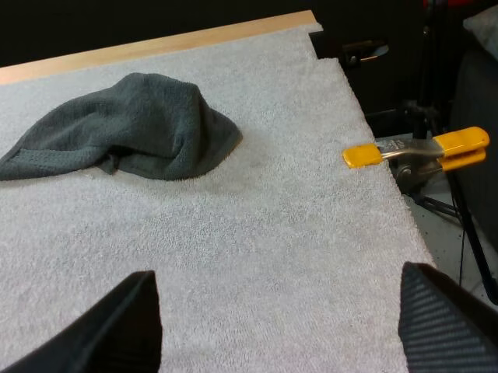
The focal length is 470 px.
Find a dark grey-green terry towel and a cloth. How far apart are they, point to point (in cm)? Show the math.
Dark grey-green terry towel: at (151, 127), depth ≈ 46.0 cm
Cloth: at (277, 252), depth ≈ 38.8 cm
Difference in the image plane ≈ 16.3 cm
Depth difference = 46.0 − 38.8 = 7.2 cm
Straight-line distance = √(difference in the image plane² + depth difference²) = √(16.3² + 7.2²) = 17.8 cm
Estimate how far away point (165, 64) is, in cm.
59.4
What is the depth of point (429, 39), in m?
0.832
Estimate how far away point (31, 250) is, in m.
0.415
